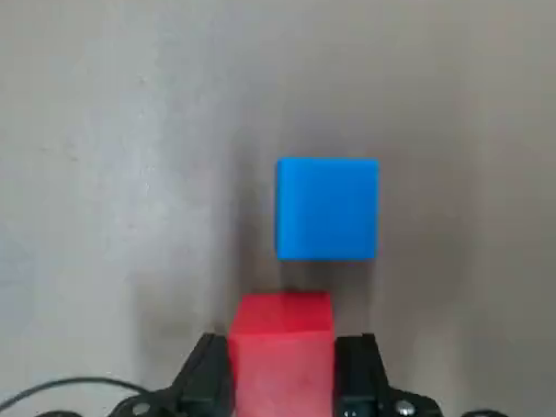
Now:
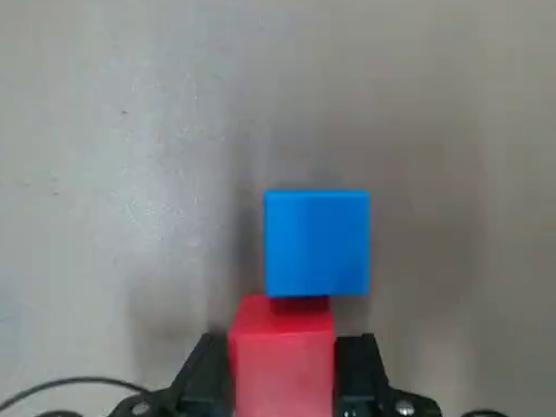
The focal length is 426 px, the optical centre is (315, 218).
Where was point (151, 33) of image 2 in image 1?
[172, 6]
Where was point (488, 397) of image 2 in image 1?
[486, 370]
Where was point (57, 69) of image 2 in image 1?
[79, 37]
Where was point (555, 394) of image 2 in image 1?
[549, 368]
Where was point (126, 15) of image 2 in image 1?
out of view
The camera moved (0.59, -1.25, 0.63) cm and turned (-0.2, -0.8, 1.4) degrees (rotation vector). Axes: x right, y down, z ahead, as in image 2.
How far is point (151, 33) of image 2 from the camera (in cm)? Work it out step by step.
Same point in image 1: (172, 6)
Lens distortion: small
With the camera's turn undone = (172, 6) rotated by (0.2, 0.8, -1.4) degrees = (173, 9)
Shift in y = 9 − 33 = -24 px
Pixels from centre = 9 − 218 = -209 px
Depth = (focal length × move down − pixels from centre × move ahead) / shift = (426 × (-1.25) − (-209) × 0.63) / (-24) = (-532.5 − (-131.67)) / (-24) = -400.83 / (-24) = 16.7 cm
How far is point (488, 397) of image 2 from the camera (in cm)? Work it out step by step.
Same point in image 1: (486, 370)
Lens distortion: small
With the camera's turn undone = (486, 370) rotated by (0.2, 0.8, -1.4) degrees = (496, 365)
Shift in y = 365 − 397 = -32 px
Pixels from centre = 365 − 218 = 147 px
Depth = (focal length × move down − pixels from centre × move ahead) / shift = (426 × (-1.25) − 147 × 0.63) / (-32) = (-532.5 − 92.61) / (-32) = -625.11 / (-32) = 19.5 cm
